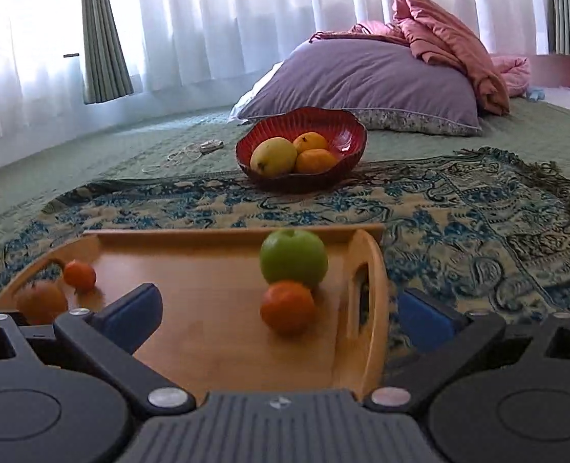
Is it more than 80 cm from the camera to pixel <409, 37>? Yes or no?

yes

What's the camera depth reading for pixel <402, 25>?

roughly 102.9 cm

need distance pixel <409, 37> to pixel <563, 138>

roughly 54.2 cm

Report the depth value at pixel <563, 138>.

roughly 64.4 cm

Is pixel <83, 23> further away from the camera than pixel <162, 324>? Yes or no?

yes

How far are pixel <217, 159> and pixel <92, 88> from each other?

roughly 115.7 cm

Pixel <92, 88>: more than 300 cm from the lens or not? Yes or no?

no

Is pixel <217, 159> less than 50 cm out from the lens? Yes or no?

no

